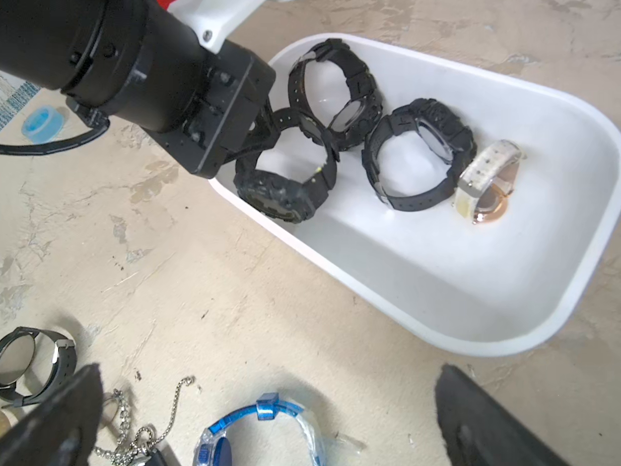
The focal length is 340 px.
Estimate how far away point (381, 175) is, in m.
0.288
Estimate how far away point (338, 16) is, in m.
0.411
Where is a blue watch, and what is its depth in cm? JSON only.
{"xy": [213, 450], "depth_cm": 20.2}
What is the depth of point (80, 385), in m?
0.086
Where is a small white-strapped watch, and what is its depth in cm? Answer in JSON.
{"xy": [485, 184], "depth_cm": 21.0}
